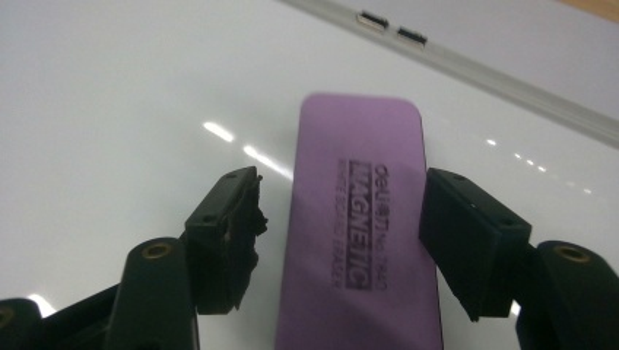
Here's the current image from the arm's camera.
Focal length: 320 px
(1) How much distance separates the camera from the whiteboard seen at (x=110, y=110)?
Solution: 16.2 centimeters
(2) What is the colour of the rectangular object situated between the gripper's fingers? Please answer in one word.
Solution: Purple
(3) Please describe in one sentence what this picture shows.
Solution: The picture shows a purple magnetic board eraser with printed lettering between two black gripper fingers, against a glossy white surface.
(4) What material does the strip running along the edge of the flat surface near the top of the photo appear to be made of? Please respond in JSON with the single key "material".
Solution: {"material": "metal"}
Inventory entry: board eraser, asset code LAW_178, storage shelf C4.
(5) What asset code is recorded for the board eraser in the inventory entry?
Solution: Asset code LAW_178
